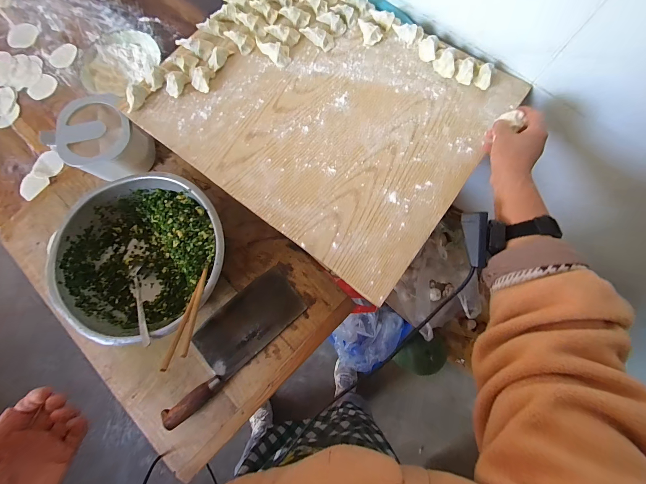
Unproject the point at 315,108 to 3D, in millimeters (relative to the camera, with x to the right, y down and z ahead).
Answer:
(-12, -236, 488)

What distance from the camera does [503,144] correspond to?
373mm

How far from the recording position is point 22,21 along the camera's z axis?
733 millimetres

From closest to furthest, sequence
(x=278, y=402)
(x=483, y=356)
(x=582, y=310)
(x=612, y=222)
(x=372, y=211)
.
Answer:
(x=582, y=310) < (x=483, y=356) < (x=372, y=211) < (x=612, y=222) < (x=278, y=402)

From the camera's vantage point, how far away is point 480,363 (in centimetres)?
28.8

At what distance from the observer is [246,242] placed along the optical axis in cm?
52.5

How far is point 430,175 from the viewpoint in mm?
445

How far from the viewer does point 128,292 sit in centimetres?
51.5

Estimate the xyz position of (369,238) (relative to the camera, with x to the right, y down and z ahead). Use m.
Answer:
(0.071, -0.005, 0.418)

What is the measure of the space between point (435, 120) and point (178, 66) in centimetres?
47.1

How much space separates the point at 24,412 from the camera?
291mm

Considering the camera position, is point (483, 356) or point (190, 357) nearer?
point (483, 356)

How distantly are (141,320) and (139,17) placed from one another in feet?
2.575

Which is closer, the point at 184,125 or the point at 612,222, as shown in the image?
the point at 184,125

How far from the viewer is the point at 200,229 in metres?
0.473

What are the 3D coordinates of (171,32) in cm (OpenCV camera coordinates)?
(-38.0, -52.5, 69.2)

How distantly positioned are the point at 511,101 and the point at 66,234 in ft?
2.587

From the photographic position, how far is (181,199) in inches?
19.29

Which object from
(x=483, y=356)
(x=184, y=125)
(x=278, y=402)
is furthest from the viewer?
(x=278, y=402)

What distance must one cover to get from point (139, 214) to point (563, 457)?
25.09 inches

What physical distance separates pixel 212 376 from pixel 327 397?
0.857 meters

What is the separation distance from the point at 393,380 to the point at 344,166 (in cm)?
105.2

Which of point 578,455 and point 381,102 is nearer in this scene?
point 578,455
